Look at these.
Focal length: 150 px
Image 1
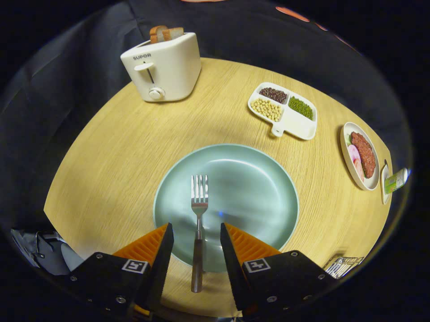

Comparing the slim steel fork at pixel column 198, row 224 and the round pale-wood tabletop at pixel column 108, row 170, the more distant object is the round pale-wood tabletop.
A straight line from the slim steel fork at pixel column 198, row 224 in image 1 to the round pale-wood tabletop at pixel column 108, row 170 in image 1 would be 22.2cm long.
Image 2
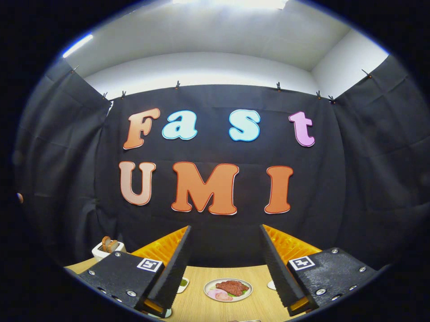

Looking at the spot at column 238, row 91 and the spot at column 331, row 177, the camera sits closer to the spot at column 331, row 177.
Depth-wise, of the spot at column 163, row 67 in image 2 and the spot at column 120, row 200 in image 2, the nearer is the spot at column 120, row 200 in image 2.
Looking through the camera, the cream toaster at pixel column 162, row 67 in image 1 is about 20.6cm away.
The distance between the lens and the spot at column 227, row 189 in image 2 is 76.3cm.
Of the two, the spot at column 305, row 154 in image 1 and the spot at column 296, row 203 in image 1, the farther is the spot at column 305, row 154 in image 1.
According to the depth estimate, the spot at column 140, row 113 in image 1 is 31.4cm from the camera.
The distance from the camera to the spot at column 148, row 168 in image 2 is 83.2cm.
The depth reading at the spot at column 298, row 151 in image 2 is 78.6cm.
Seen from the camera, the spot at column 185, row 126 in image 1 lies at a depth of 29.2cm.
